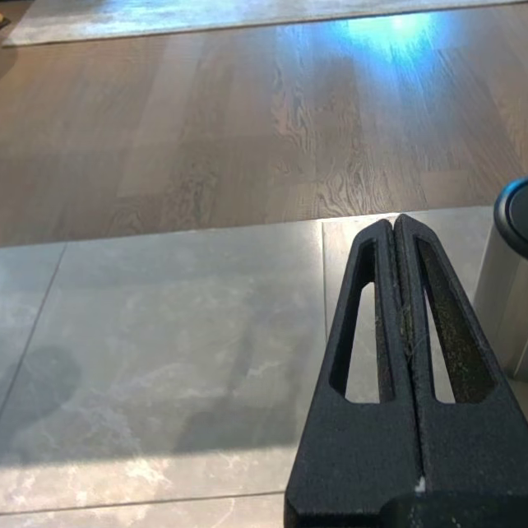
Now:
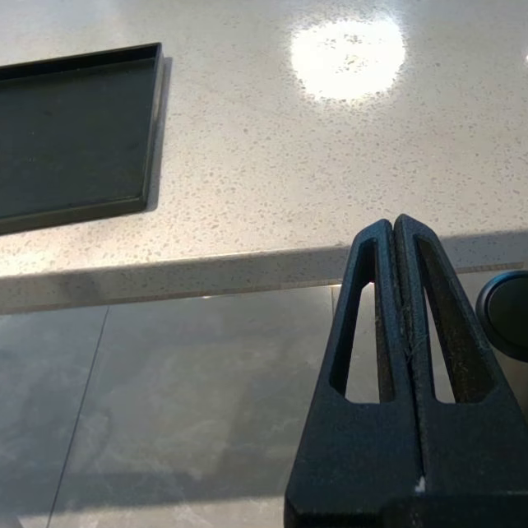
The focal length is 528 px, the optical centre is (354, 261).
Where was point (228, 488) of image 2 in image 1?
[193, 439]
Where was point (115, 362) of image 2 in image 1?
[69, 301]
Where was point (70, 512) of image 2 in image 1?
[2, 467]
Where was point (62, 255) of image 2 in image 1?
out of view
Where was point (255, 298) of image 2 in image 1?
[234, 233]
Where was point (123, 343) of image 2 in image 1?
[80, 281]
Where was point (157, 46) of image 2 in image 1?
out of view
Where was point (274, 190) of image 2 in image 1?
out of view
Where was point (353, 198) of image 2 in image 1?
out of view
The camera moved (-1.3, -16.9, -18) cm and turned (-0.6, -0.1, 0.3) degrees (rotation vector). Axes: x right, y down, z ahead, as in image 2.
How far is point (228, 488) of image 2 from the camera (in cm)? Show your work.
In image 1: (193, 439)
Lens distortion: small
Corrected for the turn = (193, 439) rotated by (0.6, 0.1, -0.3) degrees = (195, 434)
Disparity in y = 434 - 488 = -54 px
Pixels from centre = 434 - 261 = 173 px
Depth = (focal length * move down - pixels from centre * move ahead) / disparity = (528 * (-16.9) - 173 * (-18)) / (-54) = (-8923.2 - (-3114)) / (-54) = -5809.2 / (-54) = 107.6 cm
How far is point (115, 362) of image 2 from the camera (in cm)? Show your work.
In image 1: (69, 301)
Lens distortion: small
Corrected for the turn = (69, 301) rotated by (0.6, 0.1, -0.3) degrees = (71, 297)
Disparity in y = 297 - 362 = -65 px
Pixels from centre = 297 - 261 = 36 px
Depth = (focal length * move down - pixels from centre * move ahead) / disparity = (528 * (-16.9) - 36 * (-18)) / (-65) = (-8923.2 - (-648)) / (-65) = -8275.2 / (-65) = 127.3 cm
